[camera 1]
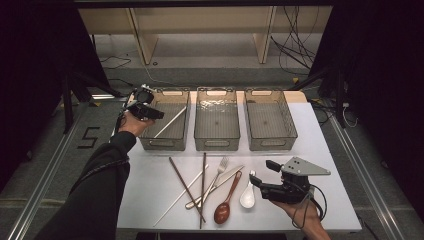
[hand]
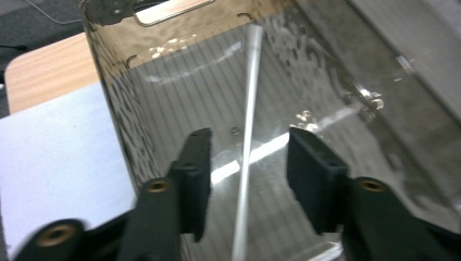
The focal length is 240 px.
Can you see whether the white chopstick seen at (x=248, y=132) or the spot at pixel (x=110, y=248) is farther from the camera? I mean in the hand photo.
white chopstick seen at (x=248, y=132)
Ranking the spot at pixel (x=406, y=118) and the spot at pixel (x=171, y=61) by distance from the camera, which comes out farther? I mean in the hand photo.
spot at pixel (x=171, y=61)
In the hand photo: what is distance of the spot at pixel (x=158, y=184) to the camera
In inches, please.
2.8
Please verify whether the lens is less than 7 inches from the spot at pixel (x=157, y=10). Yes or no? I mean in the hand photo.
No
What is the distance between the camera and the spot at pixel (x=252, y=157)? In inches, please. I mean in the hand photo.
8.3
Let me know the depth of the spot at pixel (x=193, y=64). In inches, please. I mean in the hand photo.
9.8
